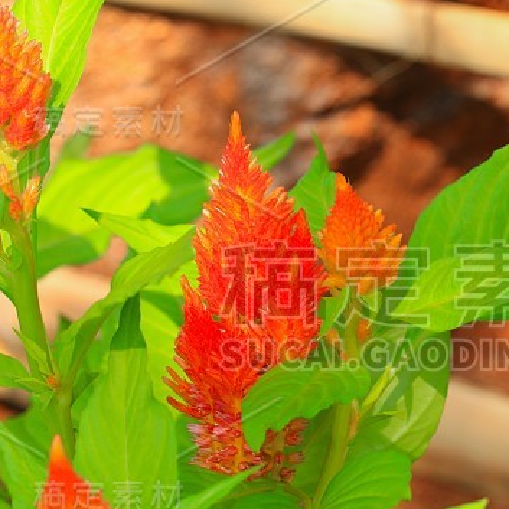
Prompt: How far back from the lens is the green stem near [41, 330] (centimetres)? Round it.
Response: The depth is 57 centimetres.

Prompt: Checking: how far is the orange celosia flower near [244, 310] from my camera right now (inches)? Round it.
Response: I'd estimate 20 inches.

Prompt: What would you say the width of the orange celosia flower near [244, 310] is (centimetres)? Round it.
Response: About 4 centimetres across.

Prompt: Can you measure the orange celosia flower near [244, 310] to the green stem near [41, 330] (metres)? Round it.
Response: Close to 0.09 metres.

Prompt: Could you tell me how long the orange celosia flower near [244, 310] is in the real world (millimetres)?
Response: 101 millimetres end to end.

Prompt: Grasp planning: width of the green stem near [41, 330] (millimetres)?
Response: I'd say 7 millimetres.

